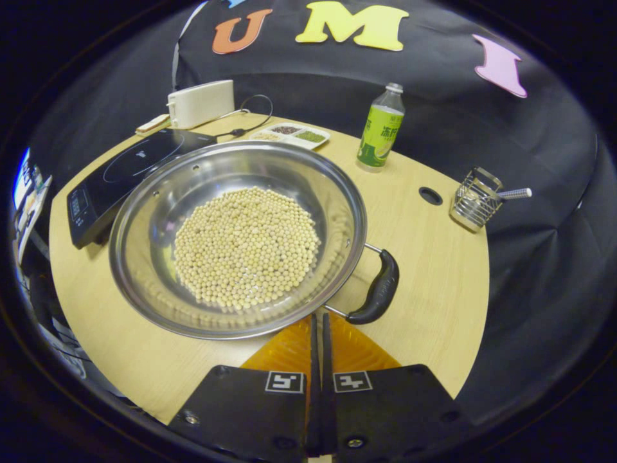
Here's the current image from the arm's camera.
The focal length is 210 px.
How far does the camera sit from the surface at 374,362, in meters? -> 0.080 meters
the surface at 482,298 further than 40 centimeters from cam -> Nope
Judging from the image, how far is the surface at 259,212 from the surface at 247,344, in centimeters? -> 17.1 centimeters
